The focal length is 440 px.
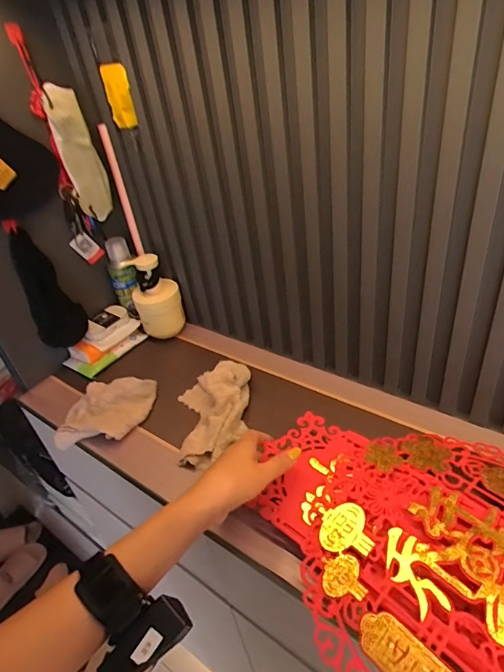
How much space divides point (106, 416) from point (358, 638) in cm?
40.7

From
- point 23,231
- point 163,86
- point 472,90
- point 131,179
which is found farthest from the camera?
point 131,179

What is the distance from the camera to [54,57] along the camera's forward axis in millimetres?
588

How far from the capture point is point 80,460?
0.825m

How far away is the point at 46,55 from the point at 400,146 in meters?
0.480

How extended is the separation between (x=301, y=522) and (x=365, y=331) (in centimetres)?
25.2

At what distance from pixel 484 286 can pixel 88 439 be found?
0.520 meters

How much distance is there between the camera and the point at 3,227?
59.0 cm

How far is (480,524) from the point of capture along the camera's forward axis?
415 millimetres

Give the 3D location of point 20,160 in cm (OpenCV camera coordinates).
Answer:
(-30.9, -23.5, 58.9)

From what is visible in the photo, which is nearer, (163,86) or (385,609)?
(385,609)

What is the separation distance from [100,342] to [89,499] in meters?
0.385

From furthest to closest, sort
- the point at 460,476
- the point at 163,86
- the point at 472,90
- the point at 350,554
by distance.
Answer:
the point at 163,86 > the point at 460,476 > the point at 350,554 > the point at 472,90

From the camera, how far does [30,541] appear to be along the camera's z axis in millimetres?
1536

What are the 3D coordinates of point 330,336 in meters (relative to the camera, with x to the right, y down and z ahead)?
(0.109, 0.001, 0.614)

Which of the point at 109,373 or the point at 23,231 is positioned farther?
the point at 109,373

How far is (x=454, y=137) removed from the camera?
0.390m

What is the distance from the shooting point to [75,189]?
0.647 m

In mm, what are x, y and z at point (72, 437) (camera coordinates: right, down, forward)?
(-244, 139, 600)

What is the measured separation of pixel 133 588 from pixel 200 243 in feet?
1.540

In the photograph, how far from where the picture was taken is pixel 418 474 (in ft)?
1.530

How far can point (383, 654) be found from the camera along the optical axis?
0.351m

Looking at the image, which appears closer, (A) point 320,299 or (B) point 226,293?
(A) point 320,299
